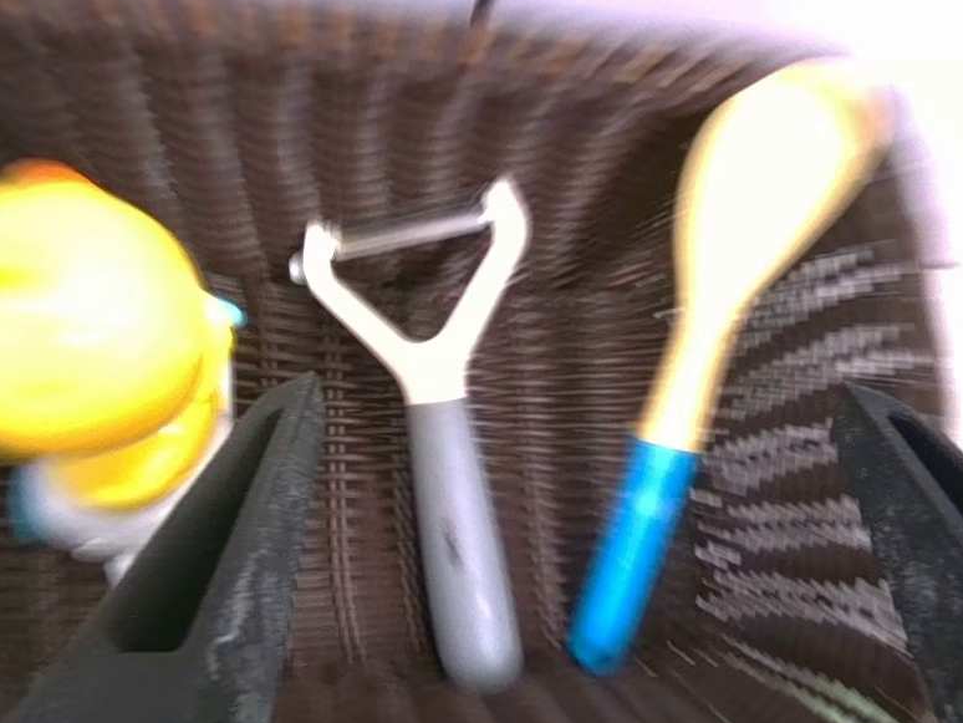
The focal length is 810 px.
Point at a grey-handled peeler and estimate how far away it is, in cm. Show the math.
Position in the image: (463, 554)
Edge pixels: (403, 218), (511, 681)
Size in pixels = √((511 − 403)² + (681 − 218)²) = 475 px
Physical size ≈ 15.0 cm
Depth = focal length × physical size / size in pixels = 810 × 15.0 / 475 = 25.6 cm
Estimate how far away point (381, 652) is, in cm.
26.3
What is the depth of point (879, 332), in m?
0.22
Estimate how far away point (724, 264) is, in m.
0.24
